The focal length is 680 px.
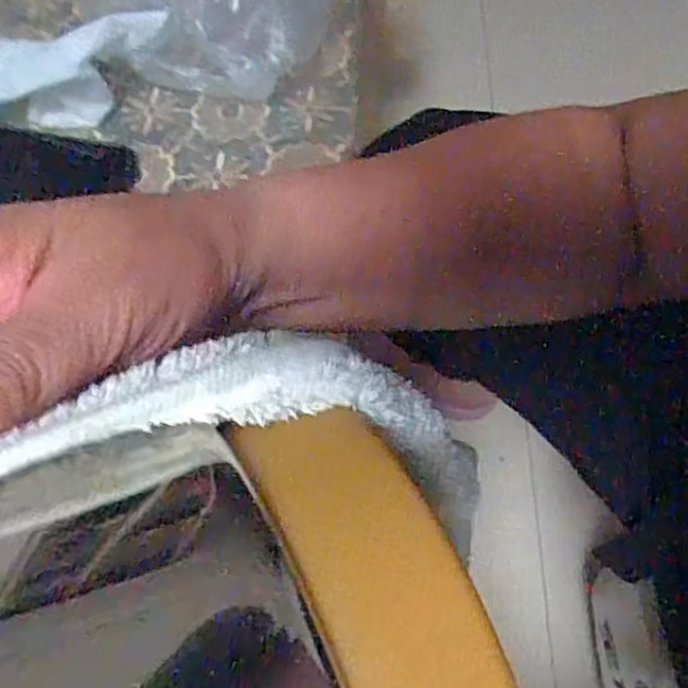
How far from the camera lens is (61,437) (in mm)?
132

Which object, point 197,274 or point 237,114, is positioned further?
point 237,114

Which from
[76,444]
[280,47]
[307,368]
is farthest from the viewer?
[280,47]

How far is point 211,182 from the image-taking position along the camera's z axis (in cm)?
44.5

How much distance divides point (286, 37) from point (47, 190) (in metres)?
0.180

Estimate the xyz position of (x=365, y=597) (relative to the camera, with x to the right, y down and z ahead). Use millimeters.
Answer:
(4, 43, 125)

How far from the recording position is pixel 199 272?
188mm

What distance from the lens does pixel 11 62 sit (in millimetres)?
431

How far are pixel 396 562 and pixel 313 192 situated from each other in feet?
0.452

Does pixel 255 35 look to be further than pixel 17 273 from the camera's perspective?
Yes

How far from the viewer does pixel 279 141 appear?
45.2 cm

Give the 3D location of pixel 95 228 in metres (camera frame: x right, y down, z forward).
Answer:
(-0.062, -0.030, 0.176)

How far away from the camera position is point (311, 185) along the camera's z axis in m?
0.233

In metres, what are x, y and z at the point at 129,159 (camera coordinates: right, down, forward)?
(-0.139, -0.121, 0.447)

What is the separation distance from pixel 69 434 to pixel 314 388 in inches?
1.90

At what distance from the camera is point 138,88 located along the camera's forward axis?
47.2cm

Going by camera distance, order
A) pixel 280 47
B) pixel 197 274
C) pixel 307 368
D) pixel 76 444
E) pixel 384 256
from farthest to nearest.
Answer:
pixel 280 47, pixel 384 256, pixel 197 274, pixel 307 368, pixel 76 444

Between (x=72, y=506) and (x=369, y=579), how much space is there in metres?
0.057

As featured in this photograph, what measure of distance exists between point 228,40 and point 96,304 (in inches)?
13.46

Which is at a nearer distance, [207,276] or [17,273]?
[17,273]

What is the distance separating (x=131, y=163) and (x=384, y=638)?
395mm

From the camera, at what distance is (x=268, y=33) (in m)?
0.428

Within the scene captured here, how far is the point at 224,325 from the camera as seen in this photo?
194 mm
